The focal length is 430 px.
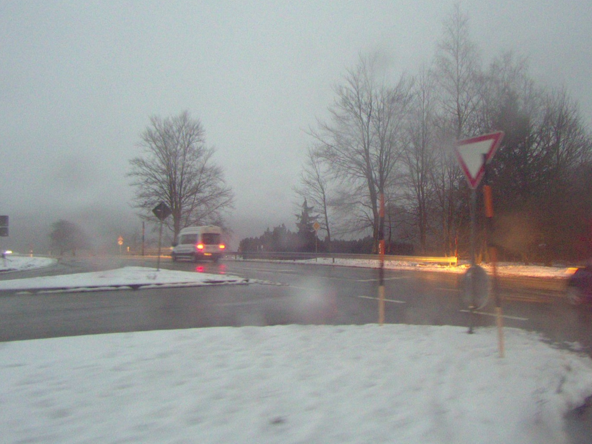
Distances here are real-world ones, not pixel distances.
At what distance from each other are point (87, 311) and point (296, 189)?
92.2 feet

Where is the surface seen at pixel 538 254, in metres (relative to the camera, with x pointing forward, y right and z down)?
(28.43, 16.25, 2.09)

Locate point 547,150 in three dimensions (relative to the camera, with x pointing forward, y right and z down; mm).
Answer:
(26162, 15437, -4221)

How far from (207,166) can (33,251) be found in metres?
27.0

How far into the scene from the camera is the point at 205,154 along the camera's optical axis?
48980 mm

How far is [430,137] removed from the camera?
21.2 ft

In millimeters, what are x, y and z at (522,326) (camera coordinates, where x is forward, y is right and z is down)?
(7133, 3837, 1697)

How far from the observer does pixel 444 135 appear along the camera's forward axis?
6.44 meters

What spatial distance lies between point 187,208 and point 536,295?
37677mm

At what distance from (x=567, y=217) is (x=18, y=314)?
2981 cm

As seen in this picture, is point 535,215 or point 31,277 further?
point 535,215

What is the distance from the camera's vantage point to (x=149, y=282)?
1243 cm

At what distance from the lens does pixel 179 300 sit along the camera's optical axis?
29.7 feet

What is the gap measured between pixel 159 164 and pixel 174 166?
198 inches

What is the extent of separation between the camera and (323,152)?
3328 centimetres

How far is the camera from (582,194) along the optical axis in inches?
1060

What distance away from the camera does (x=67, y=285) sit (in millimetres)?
11060

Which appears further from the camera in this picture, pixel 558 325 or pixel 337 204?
pixel 337 204

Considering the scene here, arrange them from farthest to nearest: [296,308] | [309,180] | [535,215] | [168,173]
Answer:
1. [168,173]
2. [309,180]
3. [535,215]
4. [296,308]

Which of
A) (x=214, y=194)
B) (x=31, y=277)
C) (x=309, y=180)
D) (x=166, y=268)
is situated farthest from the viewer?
(x=214, y=194)

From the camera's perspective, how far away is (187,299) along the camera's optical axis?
9.65 metres

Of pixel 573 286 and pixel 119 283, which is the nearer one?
pixel 573 286

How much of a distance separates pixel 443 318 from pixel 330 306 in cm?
236
